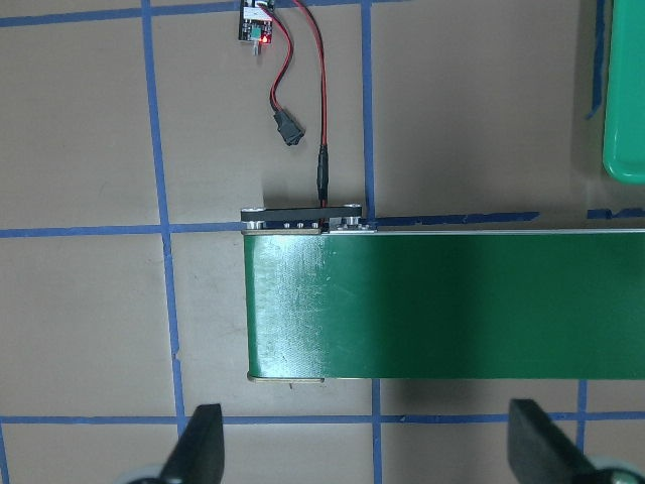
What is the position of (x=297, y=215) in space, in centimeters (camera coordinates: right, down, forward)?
(-2.8, -2.9, 47.5)

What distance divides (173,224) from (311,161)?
0.177 meters

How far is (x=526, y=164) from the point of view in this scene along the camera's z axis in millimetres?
512

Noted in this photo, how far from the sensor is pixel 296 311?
47.4 centimetres

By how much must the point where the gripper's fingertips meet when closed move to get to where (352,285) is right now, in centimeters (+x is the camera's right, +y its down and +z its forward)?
(1.5, -1.5, 30.8)

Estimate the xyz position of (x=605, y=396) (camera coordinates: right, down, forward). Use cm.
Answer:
(32.5, 17.8, 54.1)

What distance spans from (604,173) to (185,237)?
0.473 metres

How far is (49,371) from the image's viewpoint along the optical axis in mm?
580

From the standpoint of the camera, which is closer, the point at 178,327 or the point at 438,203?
the point at 438,203

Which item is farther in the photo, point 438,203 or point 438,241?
point 438,203

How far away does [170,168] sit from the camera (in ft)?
1.755

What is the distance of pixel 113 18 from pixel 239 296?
341mm

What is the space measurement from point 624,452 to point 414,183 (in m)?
0.405

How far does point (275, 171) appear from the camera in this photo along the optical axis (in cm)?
52.8

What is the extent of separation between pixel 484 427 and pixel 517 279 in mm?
207

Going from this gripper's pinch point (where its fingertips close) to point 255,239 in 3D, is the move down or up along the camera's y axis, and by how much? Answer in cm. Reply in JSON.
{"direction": "up", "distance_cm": 6.2}

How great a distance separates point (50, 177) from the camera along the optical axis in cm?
54.4

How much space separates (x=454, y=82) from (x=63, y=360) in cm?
56.5

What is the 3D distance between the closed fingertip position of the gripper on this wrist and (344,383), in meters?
0.413

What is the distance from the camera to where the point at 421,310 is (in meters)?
0.467

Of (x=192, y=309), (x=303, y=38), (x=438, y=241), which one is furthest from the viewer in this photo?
(x=192, y=309)

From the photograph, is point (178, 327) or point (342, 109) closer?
point (342, 109)

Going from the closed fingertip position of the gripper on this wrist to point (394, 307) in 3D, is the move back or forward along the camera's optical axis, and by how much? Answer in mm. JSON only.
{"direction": "forward", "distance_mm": 308}

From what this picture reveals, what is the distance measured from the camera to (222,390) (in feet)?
1.868

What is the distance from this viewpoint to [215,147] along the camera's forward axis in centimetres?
52.9

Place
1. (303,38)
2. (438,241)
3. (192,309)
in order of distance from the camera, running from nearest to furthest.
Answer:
(438,241)
(303,38)
(192,309)

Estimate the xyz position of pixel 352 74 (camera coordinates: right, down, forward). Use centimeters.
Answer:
(2.9, -18.5, 50.9)
